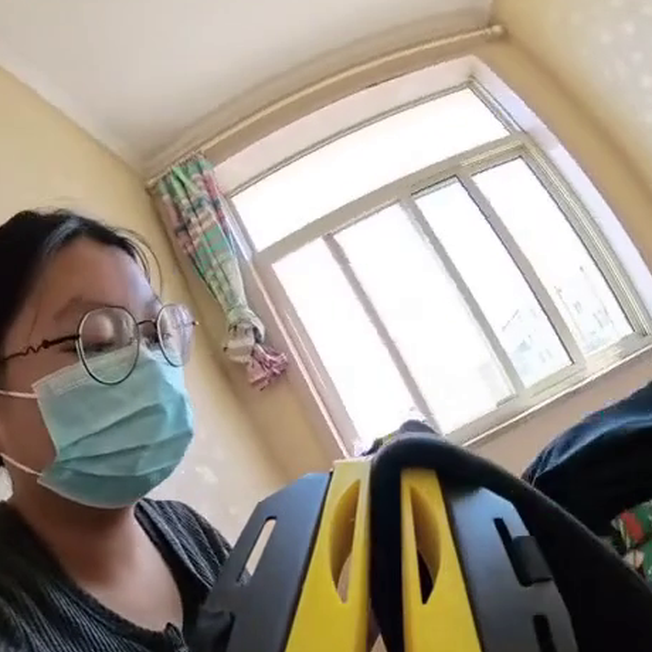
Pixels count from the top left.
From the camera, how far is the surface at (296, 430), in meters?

2.006 meters.

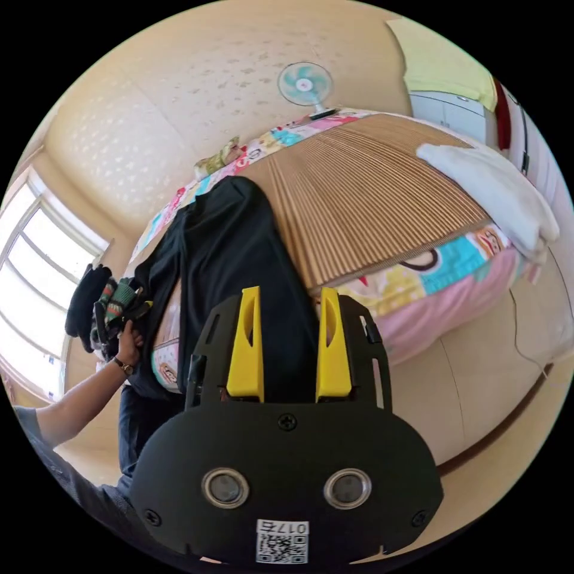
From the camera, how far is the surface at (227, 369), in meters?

0.066 meters.

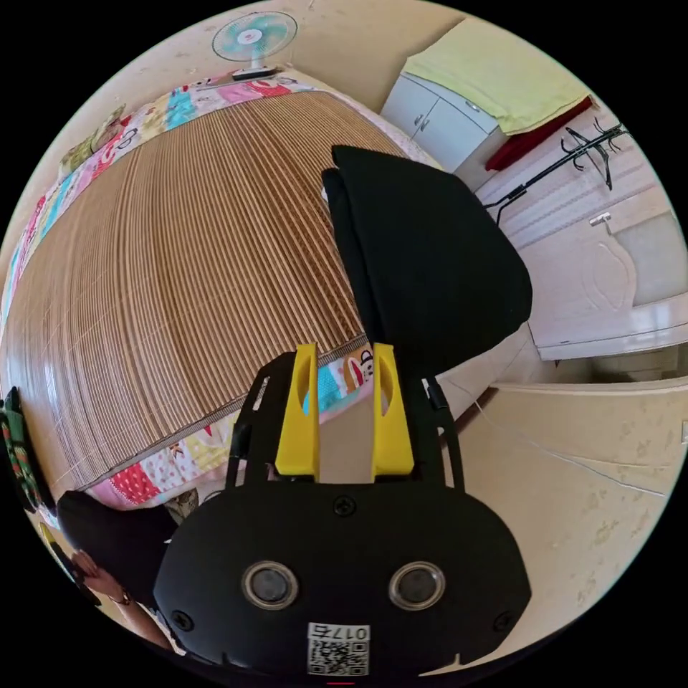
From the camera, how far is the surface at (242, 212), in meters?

0.264 meters.

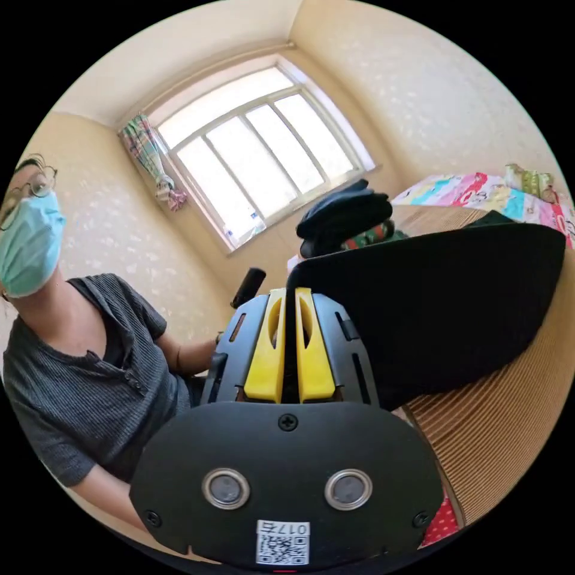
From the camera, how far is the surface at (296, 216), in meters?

1.598 meters.

